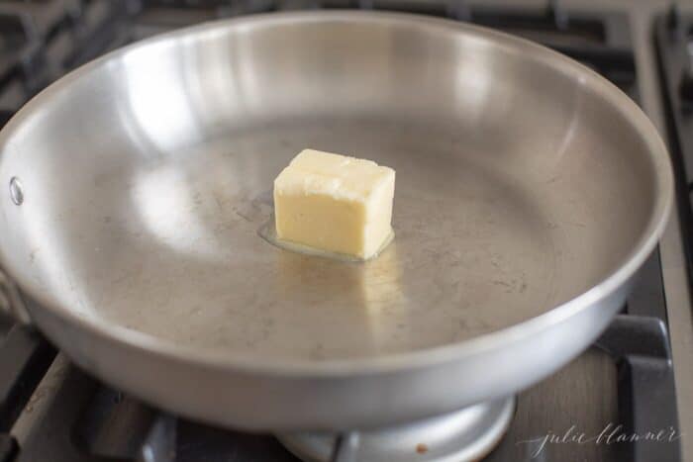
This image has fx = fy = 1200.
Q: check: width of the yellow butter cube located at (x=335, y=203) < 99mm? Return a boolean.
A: true
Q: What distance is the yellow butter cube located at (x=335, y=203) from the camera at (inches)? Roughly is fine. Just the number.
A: 20
